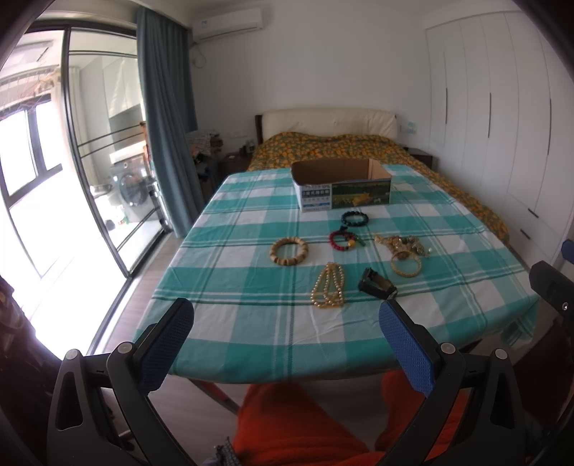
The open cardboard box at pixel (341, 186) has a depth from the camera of 0.58 m.
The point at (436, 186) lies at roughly 0.71 m from the camera.
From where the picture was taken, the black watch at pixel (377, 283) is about 0.36 m away.
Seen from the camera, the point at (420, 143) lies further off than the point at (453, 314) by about 2.22 m.
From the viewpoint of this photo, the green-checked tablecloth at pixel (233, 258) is 0.47 m away.
